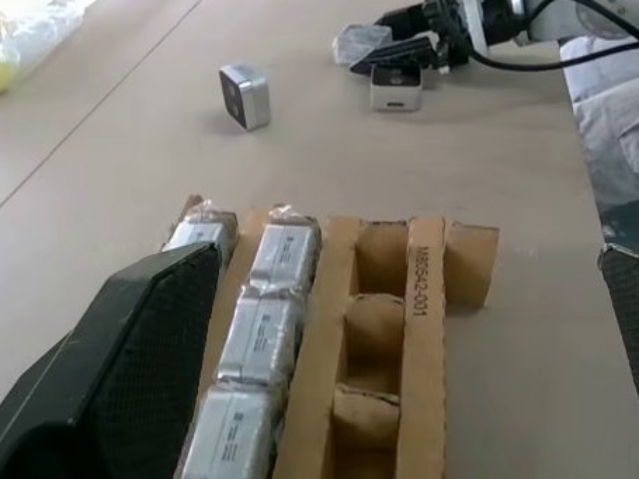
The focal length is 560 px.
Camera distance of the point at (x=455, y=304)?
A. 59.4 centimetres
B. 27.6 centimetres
B. 27.6 centimetres

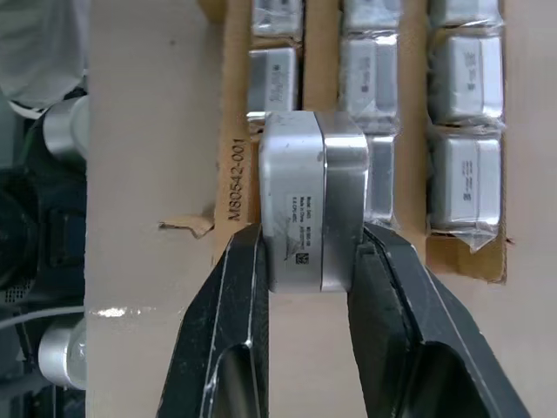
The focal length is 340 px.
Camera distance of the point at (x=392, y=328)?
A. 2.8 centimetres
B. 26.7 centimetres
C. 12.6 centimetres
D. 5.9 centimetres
D. 5.9 centimetres

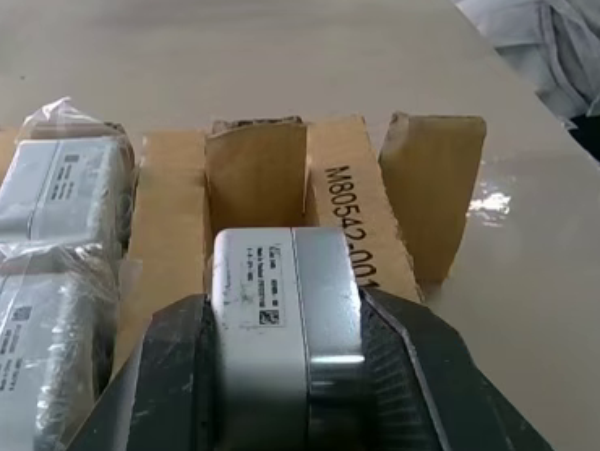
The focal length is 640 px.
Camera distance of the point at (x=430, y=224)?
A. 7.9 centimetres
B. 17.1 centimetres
B. 17.1 centimetres

